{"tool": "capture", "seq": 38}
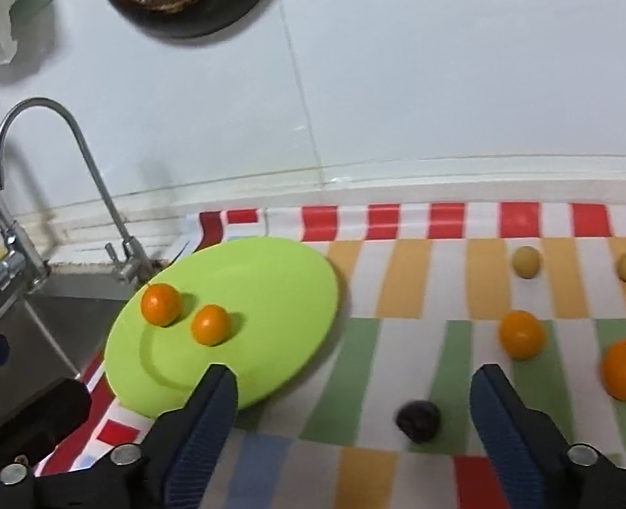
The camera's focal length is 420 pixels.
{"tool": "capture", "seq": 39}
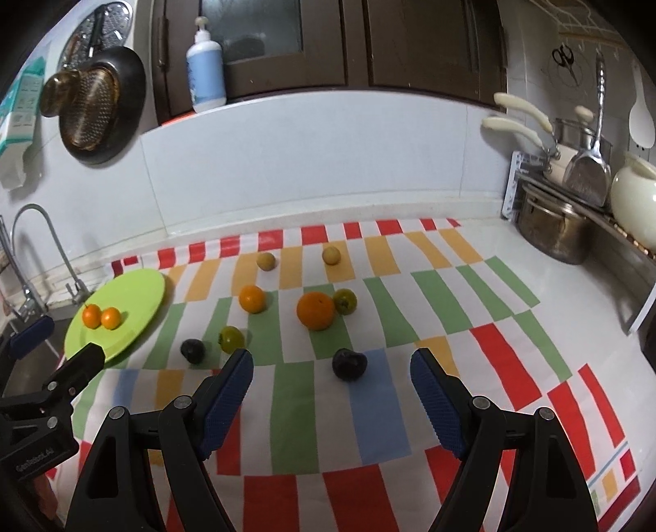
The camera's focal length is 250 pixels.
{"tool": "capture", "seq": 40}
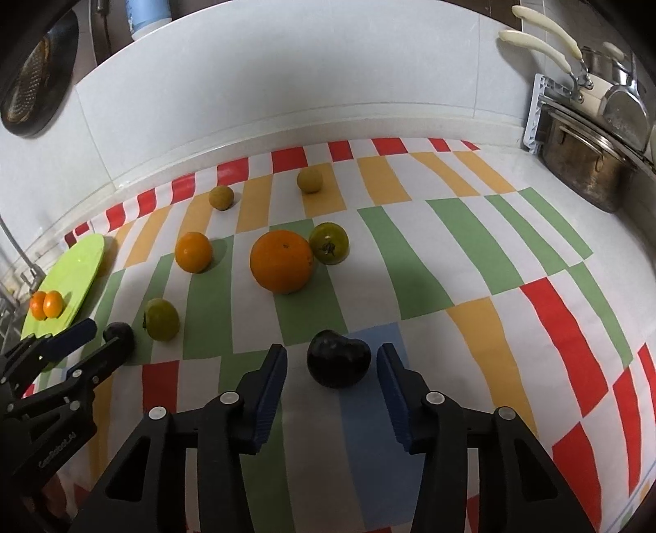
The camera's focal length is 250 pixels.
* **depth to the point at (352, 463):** 3.8 inches
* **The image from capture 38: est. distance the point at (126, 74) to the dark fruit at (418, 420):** 18.4 inches
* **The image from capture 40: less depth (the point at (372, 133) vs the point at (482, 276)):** the point at (482, 276)
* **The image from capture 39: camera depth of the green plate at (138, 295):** 12.6 inches
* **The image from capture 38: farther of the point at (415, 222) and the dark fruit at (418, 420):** the point at (415, 222)
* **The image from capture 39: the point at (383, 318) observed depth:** 10.8 inches
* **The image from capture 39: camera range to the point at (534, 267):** 13.0 inches
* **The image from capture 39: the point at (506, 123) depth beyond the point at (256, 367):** 3.4 inches
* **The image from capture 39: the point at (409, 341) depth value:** 9.7 inches
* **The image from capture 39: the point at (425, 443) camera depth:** 6.3 inches
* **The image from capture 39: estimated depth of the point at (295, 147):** 14.2 inches
